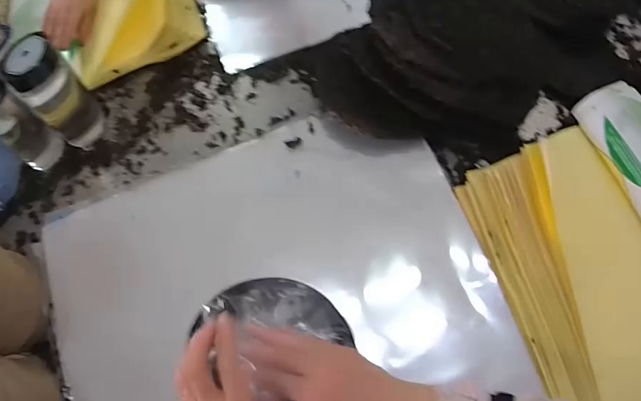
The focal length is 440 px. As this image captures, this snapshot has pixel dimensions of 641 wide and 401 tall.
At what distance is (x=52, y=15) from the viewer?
579 millimetres

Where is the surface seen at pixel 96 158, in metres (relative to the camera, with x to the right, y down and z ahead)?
(-0.320, -0.060, 0.564)

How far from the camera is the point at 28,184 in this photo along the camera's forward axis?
21.72 inches

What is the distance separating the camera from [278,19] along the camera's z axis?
120.0 cm

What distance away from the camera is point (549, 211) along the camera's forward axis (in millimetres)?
439

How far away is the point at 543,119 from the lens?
56.4 centimetres

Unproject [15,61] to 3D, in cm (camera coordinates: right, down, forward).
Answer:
(-36.5, -17.0, 41.2)

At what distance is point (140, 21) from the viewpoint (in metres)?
0.58

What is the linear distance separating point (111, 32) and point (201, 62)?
0.16m

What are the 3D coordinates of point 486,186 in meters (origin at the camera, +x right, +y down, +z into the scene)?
(0.192, -0.015, 0.479)

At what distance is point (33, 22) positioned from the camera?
1.941 feet

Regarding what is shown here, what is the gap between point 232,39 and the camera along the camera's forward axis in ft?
4.13

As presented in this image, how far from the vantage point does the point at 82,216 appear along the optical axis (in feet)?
1.76

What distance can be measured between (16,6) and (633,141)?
1088mm
